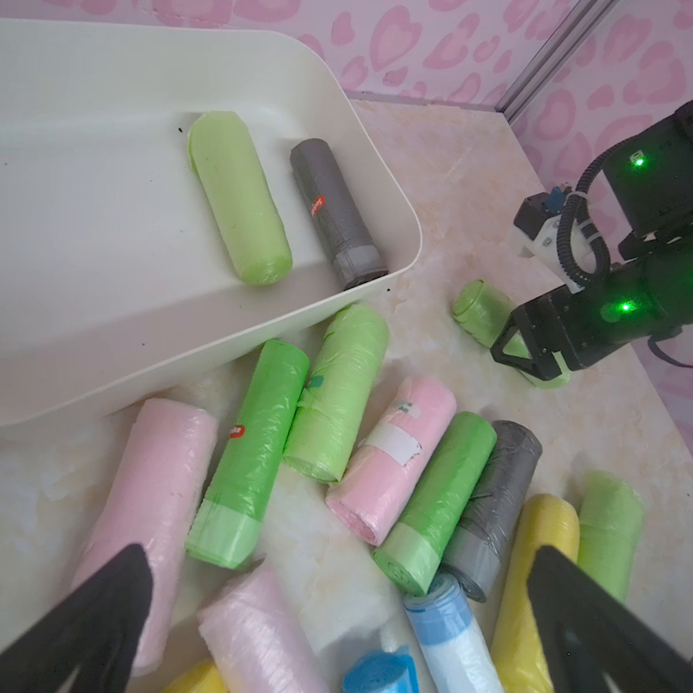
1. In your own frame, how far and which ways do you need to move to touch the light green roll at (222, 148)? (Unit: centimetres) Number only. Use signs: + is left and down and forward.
10.0, -7.9, 30.5
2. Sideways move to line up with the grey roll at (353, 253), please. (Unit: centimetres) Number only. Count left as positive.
-1.3
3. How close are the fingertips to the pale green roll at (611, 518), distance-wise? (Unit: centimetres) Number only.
38.5
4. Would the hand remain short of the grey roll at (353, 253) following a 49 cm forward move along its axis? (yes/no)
no
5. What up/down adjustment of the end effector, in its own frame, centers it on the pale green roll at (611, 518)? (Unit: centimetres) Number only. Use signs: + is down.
21.3
